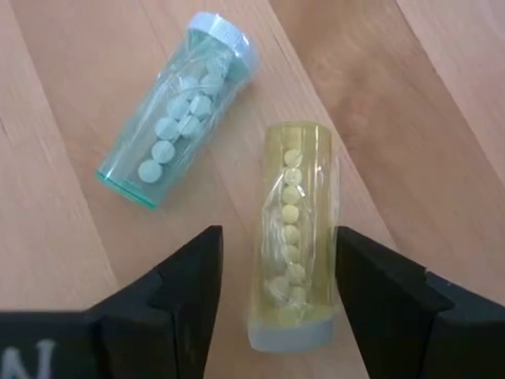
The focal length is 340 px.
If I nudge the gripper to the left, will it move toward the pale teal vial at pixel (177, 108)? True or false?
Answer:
true
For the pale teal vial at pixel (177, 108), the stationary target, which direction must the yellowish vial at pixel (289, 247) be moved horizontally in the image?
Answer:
left
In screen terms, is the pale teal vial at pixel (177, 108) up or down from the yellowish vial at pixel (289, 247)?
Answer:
up
